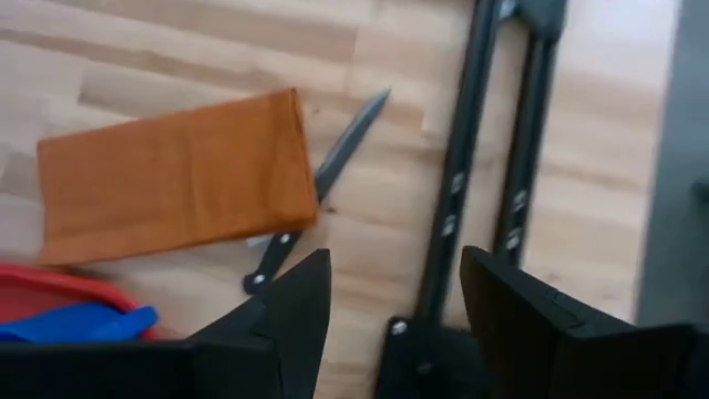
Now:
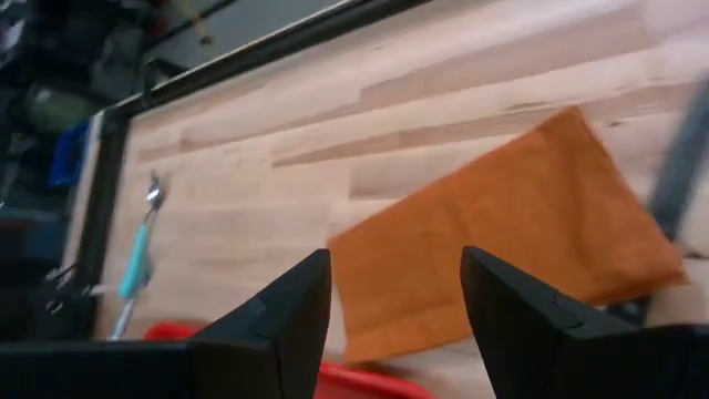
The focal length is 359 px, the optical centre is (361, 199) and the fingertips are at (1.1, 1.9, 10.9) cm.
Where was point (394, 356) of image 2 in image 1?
[94, 261]
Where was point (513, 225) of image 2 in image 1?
[227, 167]
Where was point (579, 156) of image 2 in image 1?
[283, 130]
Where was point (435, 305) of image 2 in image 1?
[149, 220]
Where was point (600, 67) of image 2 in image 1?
[317, 65]
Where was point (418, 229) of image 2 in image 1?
[146, 153]
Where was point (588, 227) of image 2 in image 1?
[273, 181]
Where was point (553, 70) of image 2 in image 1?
[288, 53]
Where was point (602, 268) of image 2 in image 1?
[271, 209]
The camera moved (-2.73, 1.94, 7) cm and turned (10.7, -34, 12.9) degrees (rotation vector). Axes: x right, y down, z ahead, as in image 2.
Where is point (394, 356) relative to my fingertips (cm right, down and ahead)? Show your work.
Match in image 1: (94, 261)
Lens distortion: small, but the shift is too small to rely on once the turn is undone
Depth by eye ≈ 27.6 cm
Right of the camera = (x - centre x) × depth / focal length = (394 - 361) × 27.6 / 359 = 2.5 cm
Down from the camera = (y - centre y) × depth / focal length = (356 - 199) × 27.6 / 359 = 12.1 cm
Offset = (right, down, depth) - fingertips = (2.5, 12.1, 27.6) - (1.1, 1.9, 10.9) = (1.4, 10.2, 16.7) cm
Between the fingers? no
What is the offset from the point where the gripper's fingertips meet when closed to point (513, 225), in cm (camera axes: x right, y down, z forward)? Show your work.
Match in image 1: (227, 167)
Lens distortion: small
Corrected for the turn = (227, 167) rotated by (-10.7, 34, -12.9) degrees = (450, 241)
Parallax in x = 450 - 513 = -63 px
Pixels from centre = 450 - 361 = 89 px
Depth = (focal length × move right - pixels from centre × move ahead) / parallax = (359 × (-2.73) - 89 × 7) / (-63) = (-980.07 - 623) / (-63) = -1603.07 / (-63) = 25.4 cm
Right of the camera = (x - centre x) × depth / focal length = (513 - 361) × 25.4 / 359 = 10.8 cm
Down from the camera = (y - centre y) × depth / focal length = (225 - 199) × 25.4 / 359 = 1.8 cm
Offset = (right, down, depth) - fingertips = (10.8, 1.8, 25.4) - (1.1, 1.9, 10.9) = (9.7, -0.1, 14.5) cm
Between the fingers? no
